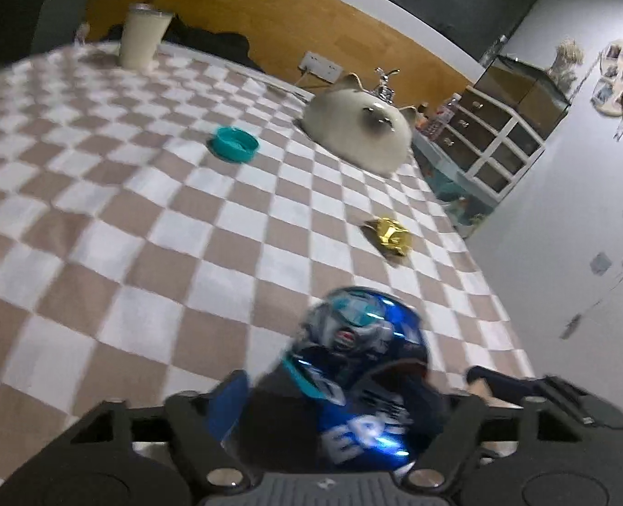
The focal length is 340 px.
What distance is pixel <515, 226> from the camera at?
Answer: The depth is 101.0 cm.
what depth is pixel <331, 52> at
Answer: 123.7 cm.
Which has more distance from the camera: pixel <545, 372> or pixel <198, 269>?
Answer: I'd go with pixel <545, 372>.
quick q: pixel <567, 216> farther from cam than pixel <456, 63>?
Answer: no
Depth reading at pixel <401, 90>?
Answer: Approximately 134.7 cm.
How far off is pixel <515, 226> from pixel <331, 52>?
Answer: Straight line: 97.9 cm.
